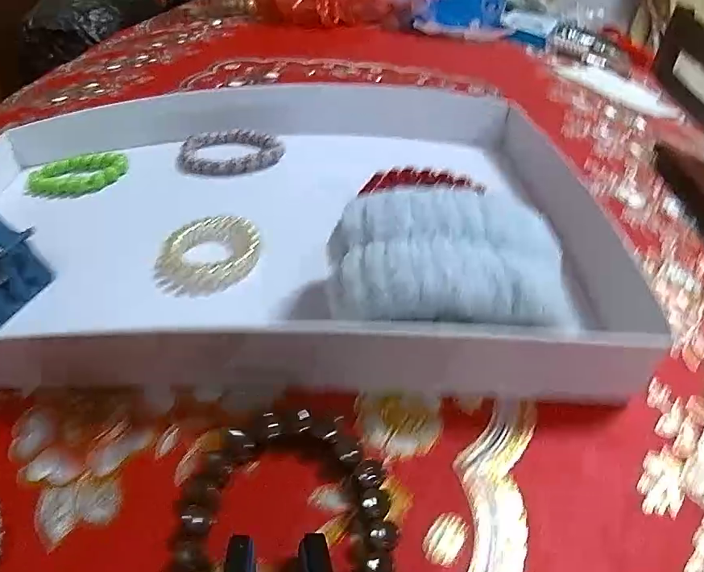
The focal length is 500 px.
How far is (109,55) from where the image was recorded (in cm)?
57.1

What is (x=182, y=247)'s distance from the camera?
20.3 centimetres

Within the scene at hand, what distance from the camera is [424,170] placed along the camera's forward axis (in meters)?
0.26

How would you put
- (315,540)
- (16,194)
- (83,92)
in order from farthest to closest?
(83,92) → (16,194) → (315,540)

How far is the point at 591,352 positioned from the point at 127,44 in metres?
0.71

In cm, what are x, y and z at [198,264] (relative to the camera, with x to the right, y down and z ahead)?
(-6.1, -1.0, 19.6)

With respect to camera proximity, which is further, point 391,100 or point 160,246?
point 391,100

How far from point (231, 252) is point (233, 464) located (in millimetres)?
98

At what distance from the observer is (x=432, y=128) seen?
305 millimetres

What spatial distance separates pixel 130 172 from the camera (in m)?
0.27

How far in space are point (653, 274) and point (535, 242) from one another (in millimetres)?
127

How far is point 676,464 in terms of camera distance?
0.14m

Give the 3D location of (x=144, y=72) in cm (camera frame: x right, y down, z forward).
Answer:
(-20.1, -24.1, 46.5)

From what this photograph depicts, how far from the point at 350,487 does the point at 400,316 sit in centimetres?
5.0

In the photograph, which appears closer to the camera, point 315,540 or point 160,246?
point 315,540

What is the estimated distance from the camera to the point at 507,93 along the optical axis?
424 millimetres

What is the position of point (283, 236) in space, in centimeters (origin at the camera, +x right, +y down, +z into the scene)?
(-2.9, -2.2, 21.5)

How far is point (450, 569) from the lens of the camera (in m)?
0.11

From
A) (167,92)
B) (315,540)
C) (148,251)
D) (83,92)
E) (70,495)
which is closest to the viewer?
(315,540)

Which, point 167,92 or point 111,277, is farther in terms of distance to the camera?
point 167,92

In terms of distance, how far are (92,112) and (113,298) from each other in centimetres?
17.5

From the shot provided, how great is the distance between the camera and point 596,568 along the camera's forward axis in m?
0.12

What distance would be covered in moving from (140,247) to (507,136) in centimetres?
22.6
